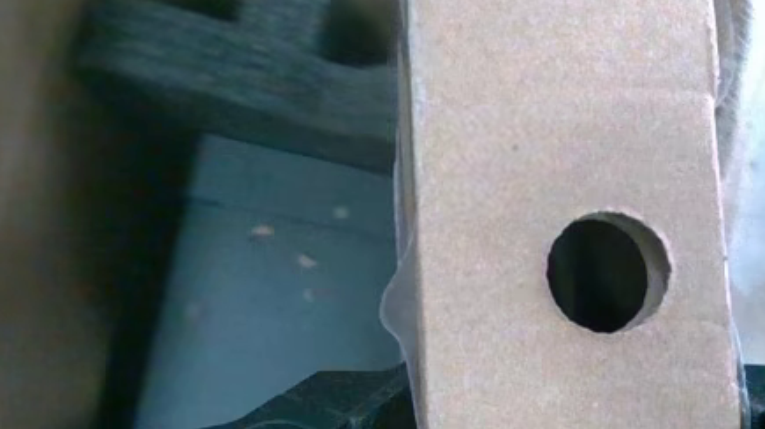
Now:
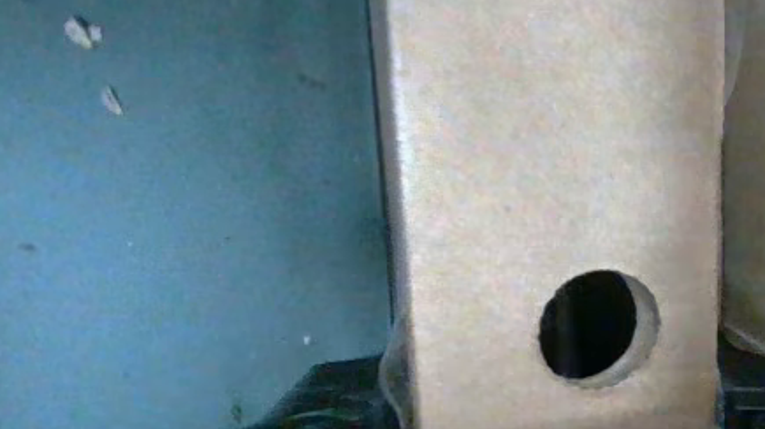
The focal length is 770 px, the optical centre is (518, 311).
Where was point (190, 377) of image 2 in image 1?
out of view
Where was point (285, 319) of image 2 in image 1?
hidden
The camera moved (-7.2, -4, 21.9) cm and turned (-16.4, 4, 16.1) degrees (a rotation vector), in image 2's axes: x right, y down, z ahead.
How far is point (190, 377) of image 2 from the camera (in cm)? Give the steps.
In image 1: out of view, so can't triangulate
Depth ≈ 26.9 cm
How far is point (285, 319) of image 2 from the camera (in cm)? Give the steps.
In image 1: hidden, so can't triangulate
Depth ≈ 27.4 cm
